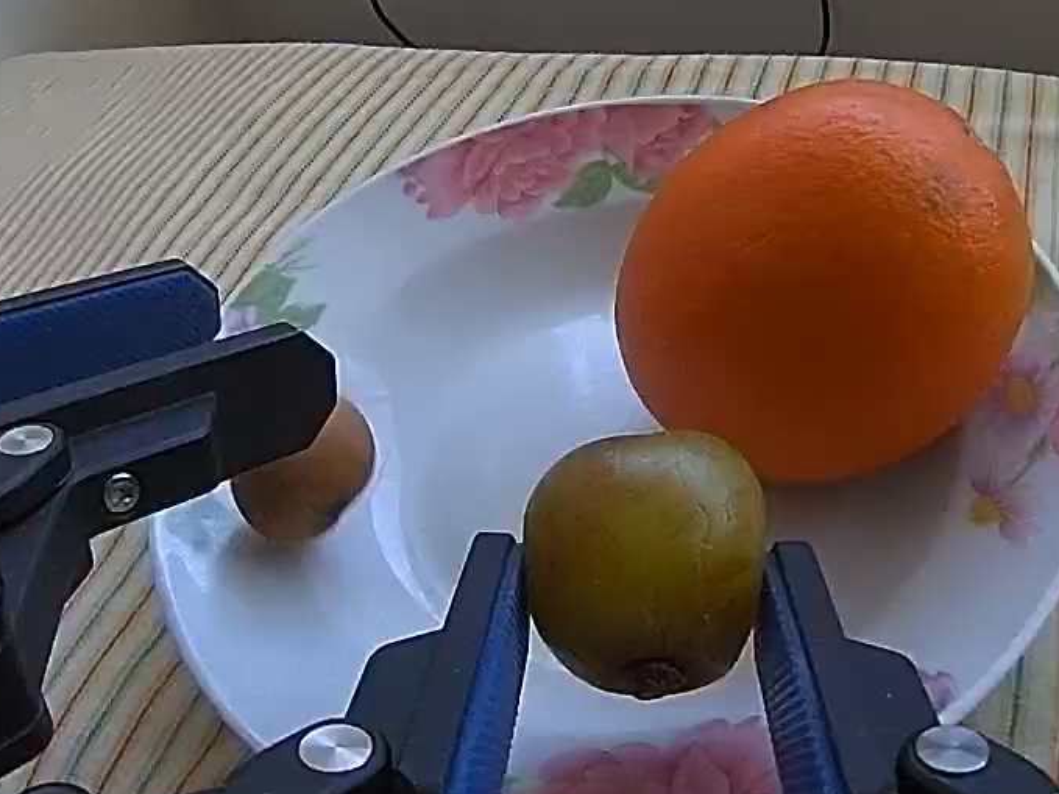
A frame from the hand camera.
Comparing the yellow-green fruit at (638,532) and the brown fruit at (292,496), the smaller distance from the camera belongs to the yellow-green fruit.
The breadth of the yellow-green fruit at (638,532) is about 0.026 m.
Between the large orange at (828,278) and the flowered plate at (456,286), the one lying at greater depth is the flowered plate.
